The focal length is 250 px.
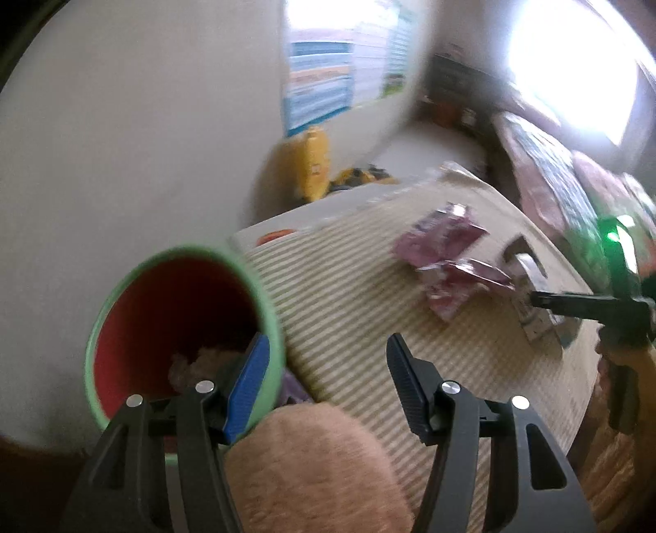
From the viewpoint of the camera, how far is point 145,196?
1.112 ft

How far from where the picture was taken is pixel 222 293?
301 mm

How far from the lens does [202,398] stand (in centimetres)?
6.6

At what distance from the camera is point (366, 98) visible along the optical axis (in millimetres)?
896

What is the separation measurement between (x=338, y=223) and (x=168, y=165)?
0.33 m

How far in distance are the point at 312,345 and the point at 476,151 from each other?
2.19 m

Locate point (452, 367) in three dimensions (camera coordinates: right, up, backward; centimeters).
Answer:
(13.3, -9.8, -23.4)

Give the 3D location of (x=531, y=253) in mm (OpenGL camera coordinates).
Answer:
(296, 32, -279)

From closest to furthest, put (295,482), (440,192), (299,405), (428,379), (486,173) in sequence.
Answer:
(428,379) → (295,482) → (299,405) → (440,192) → (486,173)

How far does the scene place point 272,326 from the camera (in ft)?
0.73

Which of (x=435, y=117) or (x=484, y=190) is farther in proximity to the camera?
(x=435, y=117)

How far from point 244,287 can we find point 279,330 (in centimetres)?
5.9

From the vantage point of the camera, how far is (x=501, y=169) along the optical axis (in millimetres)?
1203

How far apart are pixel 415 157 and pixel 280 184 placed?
3.629ft

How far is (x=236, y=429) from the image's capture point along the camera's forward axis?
0.07 meters

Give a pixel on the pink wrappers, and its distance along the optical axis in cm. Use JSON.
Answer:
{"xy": [443, 254], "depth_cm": 29.3}

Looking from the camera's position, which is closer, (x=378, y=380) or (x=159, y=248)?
(x=378, y=380)

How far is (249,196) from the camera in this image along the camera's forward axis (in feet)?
2.00
